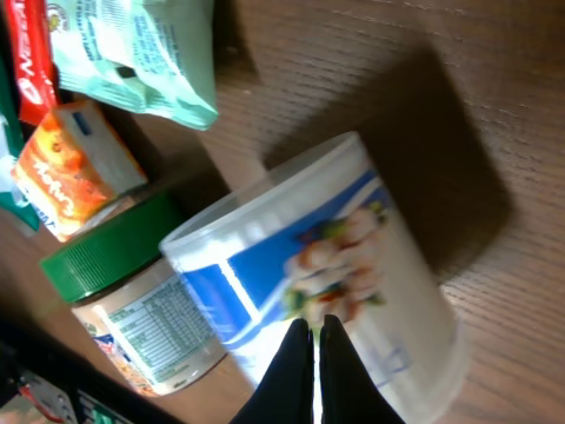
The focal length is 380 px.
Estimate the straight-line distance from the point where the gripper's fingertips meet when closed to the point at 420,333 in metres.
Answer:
0.05

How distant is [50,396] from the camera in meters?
0.39

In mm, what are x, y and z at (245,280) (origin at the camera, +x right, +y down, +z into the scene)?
(-11, 21, 118)

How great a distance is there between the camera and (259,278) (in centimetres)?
11.7

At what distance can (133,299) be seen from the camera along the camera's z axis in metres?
0.17

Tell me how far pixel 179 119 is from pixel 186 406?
0.27 meters

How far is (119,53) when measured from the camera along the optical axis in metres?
0.15

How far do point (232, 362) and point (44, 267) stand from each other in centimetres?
13.5

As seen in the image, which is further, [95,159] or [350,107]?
[95,159]

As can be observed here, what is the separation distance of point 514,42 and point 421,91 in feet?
0.10

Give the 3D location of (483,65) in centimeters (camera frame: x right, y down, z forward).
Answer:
(6.4, -4.6, 11.6)

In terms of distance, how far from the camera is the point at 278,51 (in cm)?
14.6

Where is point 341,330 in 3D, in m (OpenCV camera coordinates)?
(0.013, 0.026, 0.083)

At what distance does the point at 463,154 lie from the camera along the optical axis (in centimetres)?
13.1

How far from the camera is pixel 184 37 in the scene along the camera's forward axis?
0.447 ft

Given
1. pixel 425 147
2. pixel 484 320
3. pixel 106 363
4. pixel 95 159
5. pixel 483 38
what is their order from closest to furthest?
1. pixel 483 38
2. pixel 425 147
3. pixel 484 320
4. pixel 95 159
5. pixel 106 363

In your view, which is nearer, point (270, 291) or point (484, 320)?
point (270, 291)

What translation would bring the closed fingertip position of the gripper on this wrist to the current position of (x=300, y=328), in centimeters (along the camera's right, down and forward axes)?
(-0.2, -0.9, -1.0)

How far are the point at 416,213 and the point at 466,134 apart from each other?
0.04m

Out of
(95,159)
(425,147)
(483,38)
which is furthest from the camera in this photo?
(95,159)

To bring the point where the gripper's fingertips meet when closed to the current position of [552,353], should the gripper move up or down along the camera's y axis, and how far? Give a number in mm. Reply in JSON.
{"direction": "down", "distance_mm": 24}

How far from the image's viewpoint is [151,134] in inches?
7.83

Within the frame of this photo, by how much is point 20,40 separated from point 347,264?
19.6cm

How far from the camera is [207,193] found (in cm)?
19.9

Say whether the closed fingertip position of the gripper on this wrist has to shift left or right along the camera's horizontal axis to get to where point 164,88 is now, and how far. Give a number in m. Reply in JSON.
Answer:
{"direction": "left", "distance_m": 0.052}

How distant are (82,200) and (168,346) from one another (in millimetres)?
85
